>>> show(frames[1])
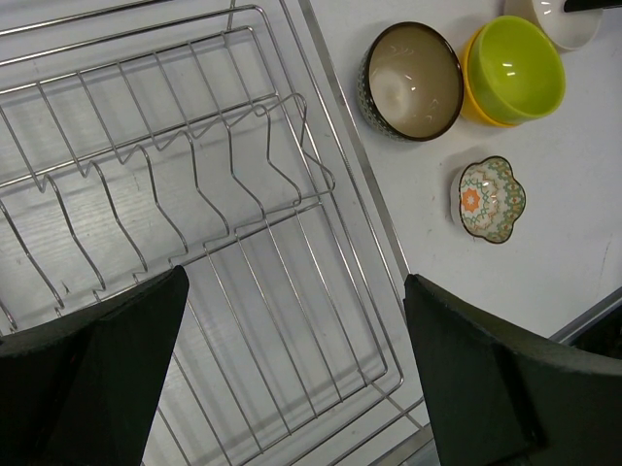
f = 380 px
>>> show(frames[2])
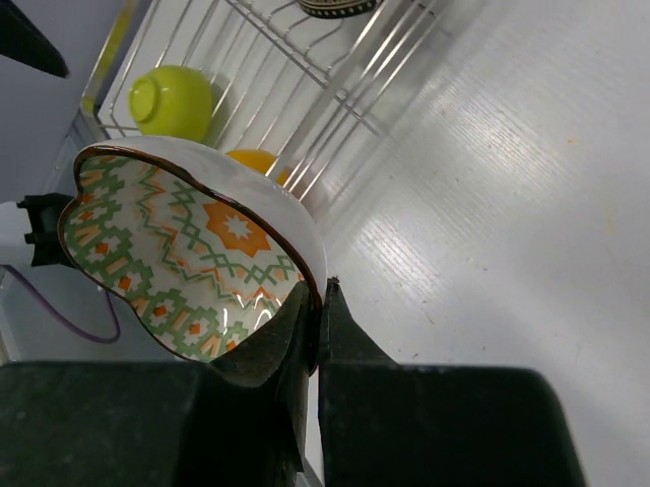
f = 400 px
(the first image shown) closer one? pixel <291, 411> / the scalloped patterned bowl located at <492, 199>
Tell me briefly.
Pixel <291, 411>, it seems.

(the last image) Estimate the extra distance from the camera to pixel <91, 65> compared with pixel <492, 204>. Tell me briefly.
32.9 centimetres farther.

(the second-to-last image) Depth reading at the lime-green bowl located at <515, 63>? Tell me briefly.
That's 41.9 centimetres.

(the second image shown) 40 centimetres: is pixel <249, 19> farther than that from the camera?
yes

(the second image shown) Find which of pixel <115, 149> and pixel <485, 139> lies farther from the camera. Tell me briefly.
pixel <485, 139>

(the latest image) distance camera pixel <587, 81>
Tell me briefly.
Its depth is about 30.2 centimetres.

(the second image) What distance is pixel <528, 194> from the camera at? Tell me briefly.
Depth: 32.3 centimetres.

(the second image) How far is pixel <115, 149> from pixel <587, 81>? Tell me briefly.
My estimate is 33.3 centimetres.

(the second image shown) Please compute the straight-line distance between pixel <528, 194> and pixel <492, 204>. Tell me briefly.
Estimated: 2.9 centimetres.

